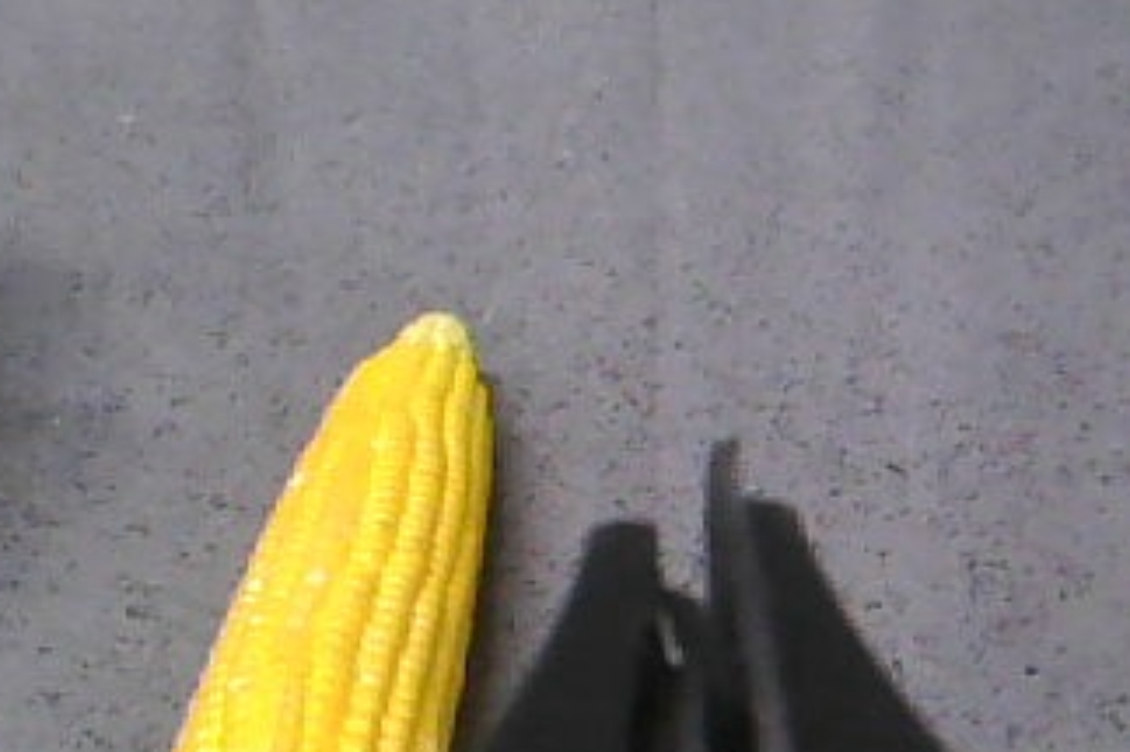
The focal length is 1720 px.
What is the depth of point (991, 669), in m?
0.397
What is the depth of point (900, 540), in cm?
43.5
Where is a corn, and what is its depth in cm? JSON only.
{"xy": [313, 743], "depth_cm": 32.1}
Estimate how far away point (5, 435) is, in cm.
46.5
